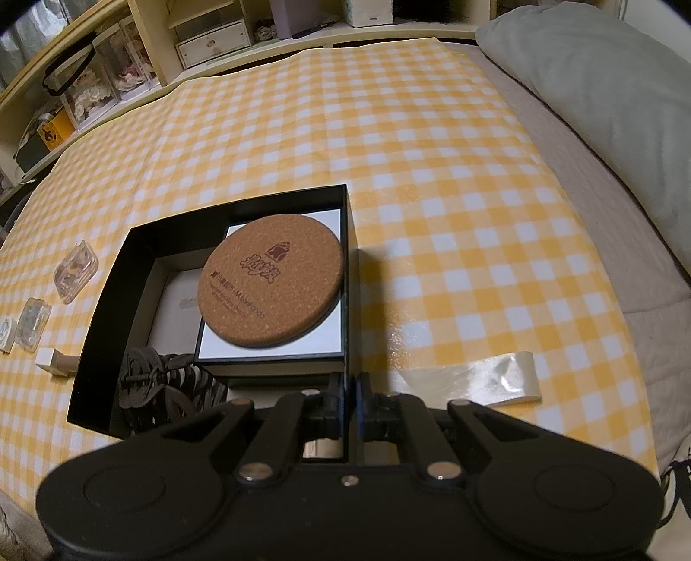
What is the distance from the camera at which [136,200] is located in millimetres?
347

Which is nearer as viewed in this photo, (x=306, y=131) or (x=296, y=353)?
(x=296, y=353)

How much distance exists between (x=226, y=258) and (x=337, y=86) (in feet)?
1.147

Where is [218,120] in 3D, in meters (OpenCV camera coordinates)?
(-0.205, -0.275, 0.405)

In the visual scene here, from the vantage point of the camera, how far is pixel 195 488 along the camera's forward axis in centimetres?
4.7

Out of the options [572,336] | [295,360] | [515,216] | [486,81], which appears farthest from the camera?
[486,81]

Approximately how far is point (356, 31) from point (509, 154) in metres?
0.449

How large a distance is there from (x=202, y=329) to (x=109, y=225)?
307 mm

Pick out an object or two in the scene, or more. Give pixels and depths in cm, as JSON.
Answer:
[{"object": "rough cork coaster", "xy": [272, 281], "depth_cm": 18.5}, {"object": "matt black cardboard box", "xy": [104, 311], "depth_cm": 19.4}]

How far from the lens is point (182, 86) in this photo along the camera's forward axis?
46.9 cm

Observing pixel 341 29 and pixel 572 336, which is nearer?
pixel 572 336

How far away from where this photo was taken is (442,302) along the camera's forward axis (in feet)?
0.748

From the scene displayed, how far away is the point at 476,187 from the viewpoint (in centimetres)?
27.7

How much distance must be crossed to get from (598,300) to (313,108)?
0.396m

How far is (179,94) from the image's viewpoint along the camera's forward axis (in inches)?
17.84

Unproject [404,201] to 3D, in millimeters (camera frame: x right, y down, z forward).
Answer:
(47, -88, 279)

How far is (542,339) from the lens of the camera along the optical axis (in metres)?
0.202

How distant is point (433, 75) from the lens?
394mm
